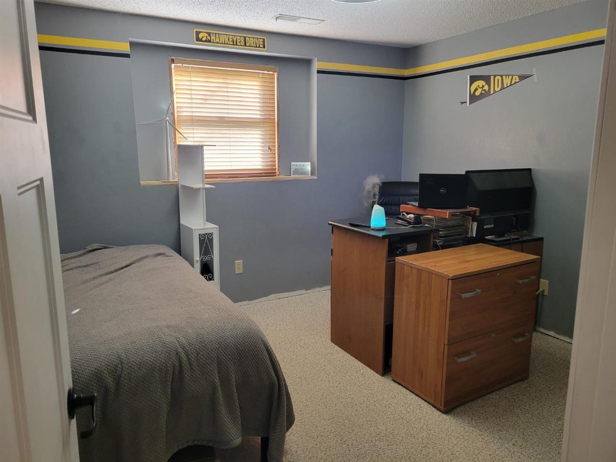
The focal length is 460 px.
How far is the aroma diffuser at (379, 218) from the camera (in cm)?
296.1
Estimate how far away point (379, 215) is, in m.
2.91
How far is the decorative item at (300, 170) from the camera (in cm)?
431.2
